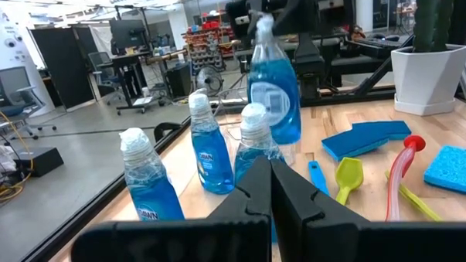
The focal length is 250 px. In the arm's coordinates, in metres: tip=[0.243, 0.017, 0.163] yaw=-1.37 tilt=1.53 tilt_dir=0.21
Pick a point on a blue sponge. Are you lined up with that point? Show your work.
Blue sponge: at (459, 169)
Spot straight below the gripper: below the picture
Offset right in the picture ≈ 0.250 m
Offset up in the picture ≈ 0.196 m
Picture right, in the arm's axes = (cos(yaw), sin(yaw)) = (cos(-1.37), sin(-1.37)) = (0.199, -0.980)
Picture up, in the arm's axes = (-sin(yaw), cos(yaw)) = (0.980, 0.199)
Move = offset right * picture right + offset up * picture up = 0.250 * (0.199, -0.980) + 0.196 * (0.980, 0.199) = (0.242, -0.206) m
Target = tip + move = (0.243, 0.017) + (0.242, -0.206) = (0.485, -0.189) m
Length of the move = sqrt(0.242^2 + (-0.206)^2) = 0.318 m
Lined up (within 0.02 m)? 0.318 >= 0.02, so no
